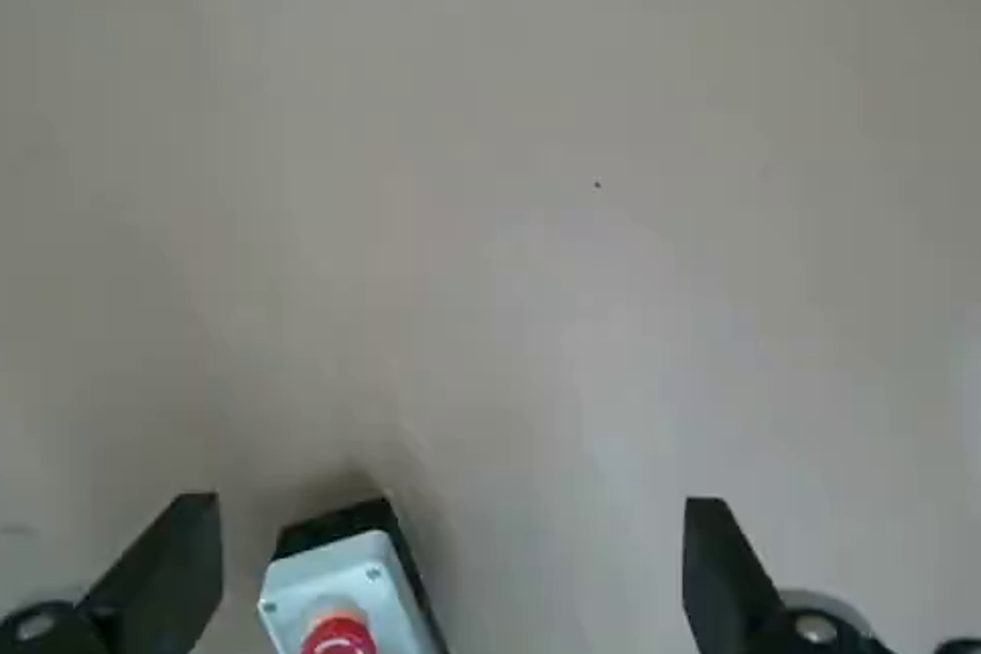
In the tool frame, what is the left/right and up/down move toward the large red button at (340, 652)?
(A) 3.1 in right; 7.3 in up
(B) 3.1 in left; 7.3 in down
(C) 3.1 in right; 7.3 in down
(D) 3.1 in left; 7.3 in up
B

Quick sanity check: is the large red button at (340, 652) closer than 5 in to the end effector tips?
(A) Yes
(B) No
B

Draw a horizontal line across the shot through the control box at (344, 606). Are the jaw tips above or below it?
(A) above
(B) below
A

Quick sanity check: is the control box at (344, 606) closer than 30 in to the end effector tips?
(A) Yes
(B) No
A

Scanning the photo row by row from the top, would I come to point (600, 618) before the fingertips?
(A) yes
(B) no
B

